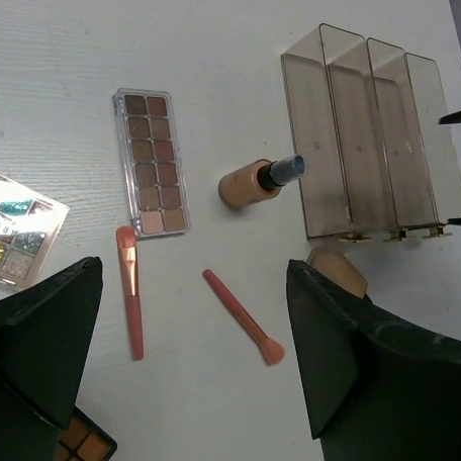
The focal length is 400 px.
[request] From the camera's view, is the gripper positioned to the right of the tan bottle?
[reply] no
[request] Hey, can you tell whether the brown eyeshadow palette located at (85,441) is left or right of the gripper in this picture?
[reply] left
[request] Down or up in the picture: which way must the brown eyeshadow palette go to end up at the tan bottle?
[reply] up
